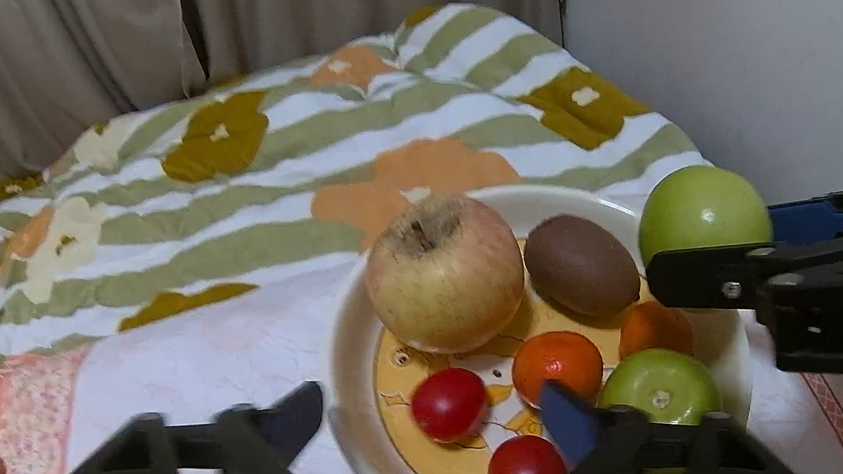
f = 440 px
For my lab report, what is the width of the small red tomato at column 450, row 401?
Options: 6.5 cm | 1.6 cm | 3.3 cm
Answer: 3.3 cm
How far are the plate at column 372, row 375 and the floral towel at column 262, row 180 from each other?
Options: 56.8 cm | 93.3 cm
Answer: 56.8 cm
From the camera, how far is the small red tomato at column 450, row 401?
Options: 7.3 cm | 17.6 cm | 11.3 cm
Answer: 17.6 cm
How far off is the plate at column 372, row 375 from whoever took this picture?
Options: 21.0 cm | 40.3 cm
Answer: 21.0 cm
